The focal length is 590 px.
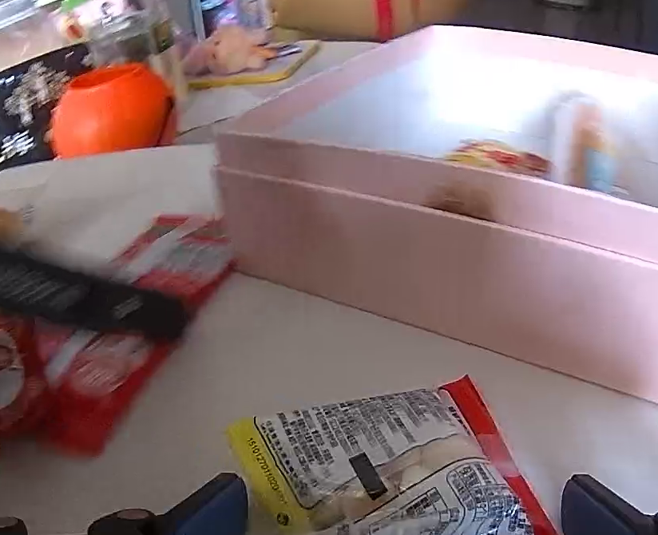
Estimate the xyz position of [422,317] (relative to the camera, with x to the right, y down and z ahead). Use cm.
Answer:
(3.3, 1.7, 20.8)

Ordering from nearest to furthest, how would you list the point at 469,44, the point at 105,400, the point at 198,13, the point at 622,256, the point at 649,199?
the point at 622,256, the point at 105,400, the point at 649,199, the point at 469,44, the point at 198,13

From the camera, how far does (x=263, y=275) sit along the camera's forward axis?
25.0cm

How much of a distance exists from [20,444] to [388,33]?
1.75 m

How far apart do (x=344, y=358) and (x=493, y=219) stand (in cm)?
7.1

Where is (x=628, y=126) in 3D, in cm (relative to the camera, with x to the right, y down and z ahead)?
(16.4, -8.3, 29.9)

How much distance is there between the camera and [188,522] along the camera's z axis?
0.10m

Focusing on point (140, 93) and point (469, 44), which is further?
point (140, 93)

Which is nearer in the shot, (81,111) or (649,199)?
(649,199)

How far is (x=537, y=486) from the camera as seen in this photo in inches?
5.90

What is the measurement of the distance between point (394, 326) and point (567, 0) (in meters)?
3.89

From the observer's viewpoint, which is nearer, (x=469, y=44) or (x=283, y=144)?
(x=283, y=144)

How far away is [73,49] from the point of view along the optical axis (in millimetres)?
689

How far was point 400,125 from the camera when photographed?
33.5 centimetres

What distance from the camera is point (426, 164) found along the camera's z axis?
0.18 meters

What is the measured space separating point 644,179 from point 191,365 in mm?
247

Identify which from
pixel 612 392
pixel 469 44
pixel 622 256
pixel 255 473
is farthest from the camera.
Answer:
pixel 469 44

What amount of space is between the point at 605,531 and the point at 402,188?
0.400 ft

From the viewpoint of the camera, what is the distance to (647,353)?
0.529 feet

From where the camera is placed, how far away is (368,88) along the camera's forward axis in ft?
1.01

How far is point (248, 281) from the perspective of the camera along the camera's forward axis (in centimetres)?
25.3

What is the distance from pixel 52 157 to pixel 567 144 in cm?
67.1

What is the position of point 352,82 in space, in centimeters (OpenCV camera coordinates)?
(1.0, -9.4, 29.5)
